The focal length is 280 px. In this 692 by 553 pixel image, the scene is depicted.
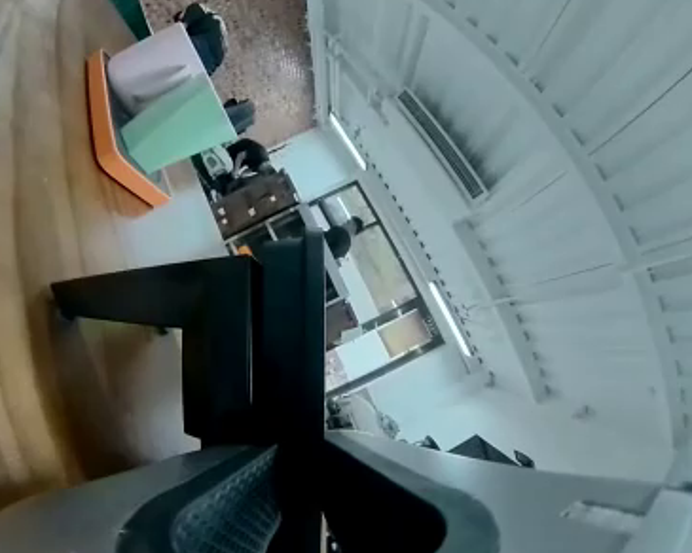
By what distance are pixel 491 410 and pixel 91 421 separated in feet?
13.91

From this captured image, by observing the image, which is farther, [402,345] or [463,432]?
[402,345]

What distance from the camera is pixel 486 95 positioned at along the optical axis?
6.698 feet

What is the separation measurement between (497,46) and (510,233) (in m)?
1.59

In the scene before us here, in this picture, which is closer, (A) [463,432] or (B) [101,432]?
(B) [101,432]

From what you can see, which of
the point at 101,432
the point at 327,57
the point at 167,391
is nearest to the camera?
the point at 101,432

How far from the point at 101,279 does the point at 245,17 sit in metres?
3.96

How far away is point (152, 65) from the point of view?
0.18m

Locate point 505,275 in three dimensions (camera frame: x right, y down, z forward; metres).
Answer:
(1.696, -0.012, 2.964)

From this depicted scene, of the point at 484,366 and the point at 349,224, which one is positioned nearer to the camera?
the point at 349,224

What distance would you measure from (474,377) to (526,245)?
2506 millimetres

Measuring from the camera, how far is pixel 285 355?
0.09 m

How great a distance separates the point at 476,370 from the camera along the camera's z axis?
13.630 feet

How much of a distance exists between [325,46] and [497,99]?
2.61 metres

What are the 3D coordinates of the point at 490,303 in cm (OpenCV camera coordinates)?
(157.8, 29.3, 307.0)

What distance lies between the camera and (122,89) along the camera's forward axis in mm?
175

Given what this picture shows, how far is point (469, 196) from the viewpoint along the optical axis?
8.118 feet

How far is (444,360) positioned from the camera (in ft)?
13.96

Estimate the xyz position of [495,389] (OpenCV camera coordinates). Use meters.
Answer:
(2.177, 1.577, 3.855)

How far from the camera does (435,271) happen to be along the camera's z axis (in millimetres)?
4276

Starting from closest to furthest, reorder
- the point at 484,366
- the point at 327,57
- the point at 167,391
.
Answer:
1. the point at 167,391
2. the point at 327,57
3. the point at 484,366

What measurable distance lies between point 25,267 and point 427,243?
432.4 cm

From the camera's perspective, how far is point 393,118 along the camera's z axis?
290.1cm
